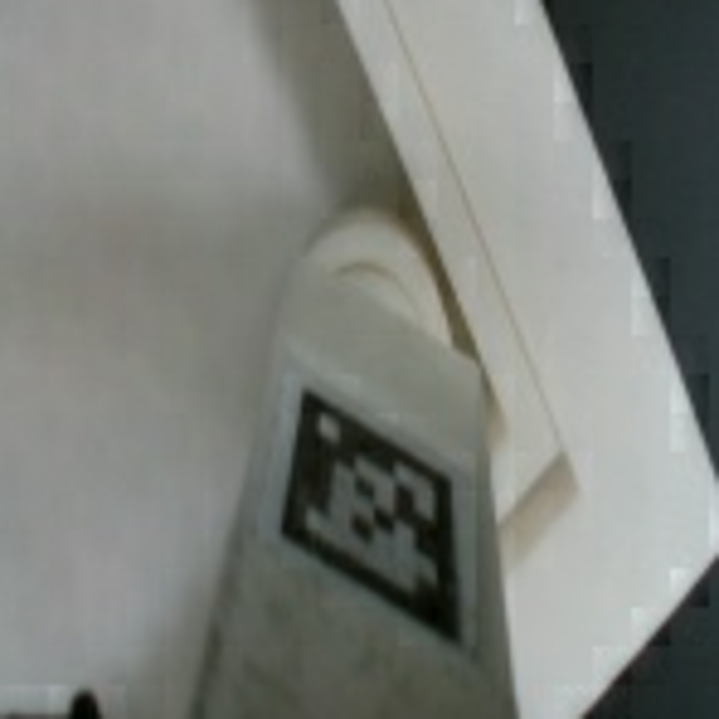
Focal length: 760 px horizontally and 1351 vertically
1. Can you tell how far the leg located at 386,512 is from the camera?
92 mm
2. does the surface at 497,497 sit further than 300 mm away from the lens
No
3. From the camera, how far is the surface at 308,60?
155 mm
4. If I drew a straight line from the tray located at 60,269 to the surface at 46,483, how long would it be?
26 mm
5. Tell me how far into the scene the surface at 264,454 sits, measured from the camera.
90 mm
